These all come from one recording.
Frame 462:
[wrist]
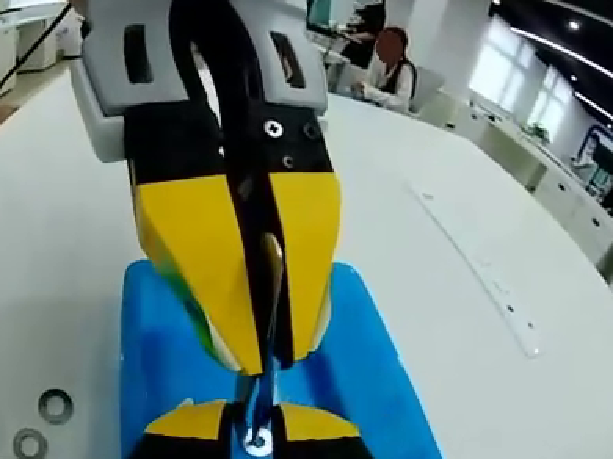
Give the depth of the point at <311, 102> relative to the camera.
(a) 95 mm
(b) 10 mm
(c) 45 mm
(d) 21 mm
a
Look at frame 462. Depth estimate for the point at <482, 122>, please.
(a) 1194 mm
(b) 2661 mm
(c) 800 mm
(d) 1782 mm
b
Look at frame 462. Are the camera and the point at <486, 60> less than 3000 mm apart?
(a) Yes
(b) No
b
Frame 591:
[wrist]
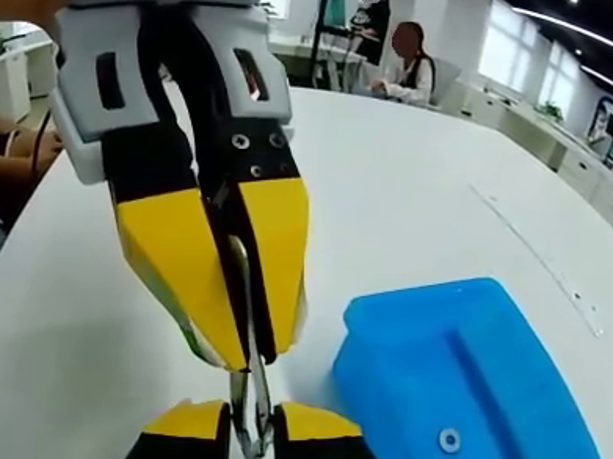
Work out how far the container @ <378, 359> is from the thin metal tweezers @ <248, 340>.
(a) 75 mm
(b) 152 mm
a
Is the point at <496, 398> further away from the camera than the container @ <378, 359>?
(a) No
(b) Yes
b
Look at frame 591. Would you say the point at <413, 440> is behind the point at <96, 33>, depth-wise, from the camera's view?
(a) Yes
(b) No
a
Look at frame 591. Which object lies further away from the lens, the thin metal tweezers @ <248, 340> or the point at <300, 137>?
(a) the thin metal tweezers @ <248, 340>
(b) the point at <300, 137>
b
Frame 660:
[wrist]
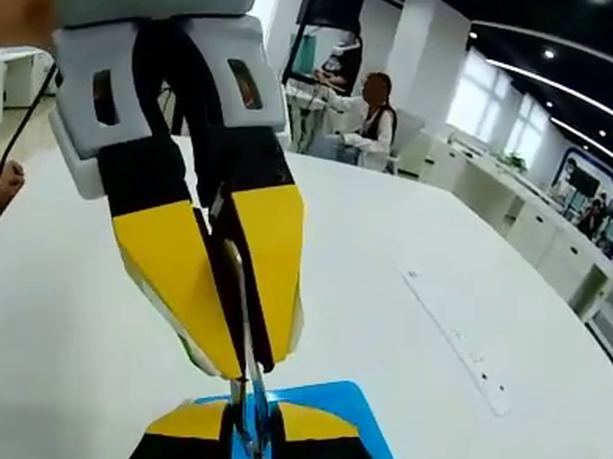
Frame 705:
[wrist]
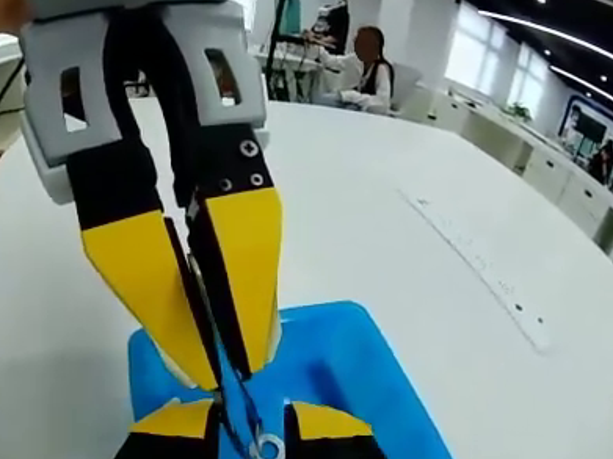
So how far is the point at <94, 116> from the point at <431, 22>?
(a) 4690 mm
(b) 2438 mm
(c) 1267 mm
a
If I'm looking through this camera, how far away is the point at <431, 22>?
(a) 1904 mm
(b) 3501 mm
b
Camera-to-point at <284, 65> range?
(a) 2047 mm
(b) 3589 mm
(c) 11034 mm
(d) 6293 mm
a
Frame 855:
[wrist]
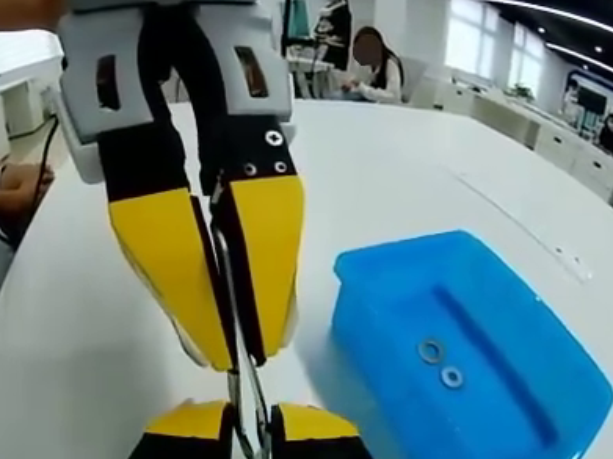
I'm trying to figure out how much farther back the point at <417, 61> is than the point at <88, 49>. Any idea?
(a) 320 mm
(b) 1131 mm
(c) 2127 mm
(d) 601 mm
c
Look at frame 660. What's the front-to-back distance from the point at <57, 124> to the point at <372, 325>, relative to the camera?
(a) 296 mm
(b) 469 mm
a
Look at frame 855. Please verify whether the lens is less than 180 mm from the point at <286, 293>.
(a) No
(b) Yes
b
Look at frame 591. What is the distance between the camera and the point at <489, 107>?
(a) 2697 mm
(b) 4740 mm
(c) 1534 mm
a
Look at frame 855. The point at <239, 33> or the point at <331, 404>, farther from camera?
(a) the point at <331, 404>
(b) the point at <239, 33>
a
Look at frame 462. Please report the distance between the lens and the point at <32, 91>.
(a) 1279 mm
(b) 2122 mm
b
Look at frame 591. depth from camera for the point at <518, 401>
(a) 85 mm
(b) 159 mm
b
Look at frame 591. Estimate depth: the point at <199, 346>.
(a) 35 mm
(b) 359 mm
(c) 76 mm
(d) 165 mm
c
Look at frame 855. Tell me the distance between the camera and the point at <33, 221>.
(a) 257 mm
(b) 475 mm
a
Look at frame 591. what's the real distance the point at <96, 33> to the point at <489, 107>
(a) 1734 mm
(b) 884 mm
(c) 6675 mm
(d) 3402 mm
d
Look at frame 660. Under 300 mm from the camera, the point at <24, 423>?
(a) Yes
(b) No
a
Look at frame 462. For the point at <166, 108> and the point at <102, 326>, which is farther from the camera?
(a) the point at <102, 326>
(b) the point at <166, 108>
a
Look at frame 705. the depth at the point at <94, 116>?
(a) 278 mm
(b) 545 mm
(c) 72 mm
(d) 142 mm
c
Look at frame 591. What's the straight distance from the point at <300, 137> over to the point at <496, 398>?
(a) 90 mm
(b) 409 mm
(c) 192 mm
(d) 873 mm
b
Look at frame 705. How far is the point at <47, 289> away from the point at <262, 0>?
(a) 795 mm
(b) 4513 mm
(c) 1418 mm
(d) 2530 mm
b
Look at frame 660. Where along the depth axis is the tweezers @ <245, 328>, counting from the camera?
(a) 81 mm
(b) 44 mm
a
